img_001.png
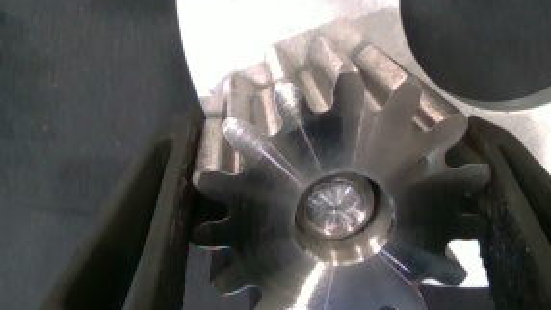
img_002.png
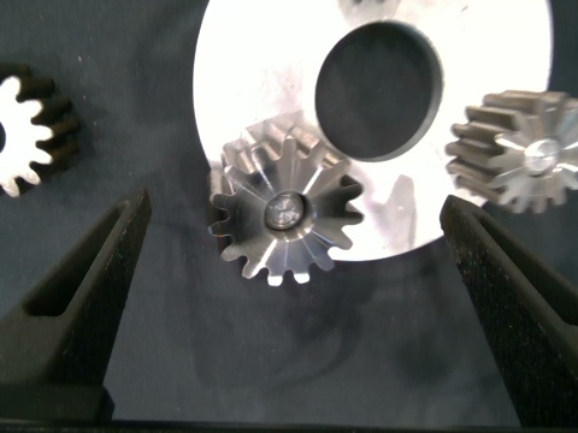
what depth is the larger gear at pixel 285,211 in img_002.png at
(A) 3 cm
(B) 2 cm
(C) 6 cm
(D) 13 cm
D

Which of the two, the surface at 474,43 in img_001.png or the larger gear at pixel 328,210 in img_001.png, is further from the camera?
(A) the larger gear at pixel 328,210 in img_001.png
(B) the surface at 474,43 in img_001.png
B

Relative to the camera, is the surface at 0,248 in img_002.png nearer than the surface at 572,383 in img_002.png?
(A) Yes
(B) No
B

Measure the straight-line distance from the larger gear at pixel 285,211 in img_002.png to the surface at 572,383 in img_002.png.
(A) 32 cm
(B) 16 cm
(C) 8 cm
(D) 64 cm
C

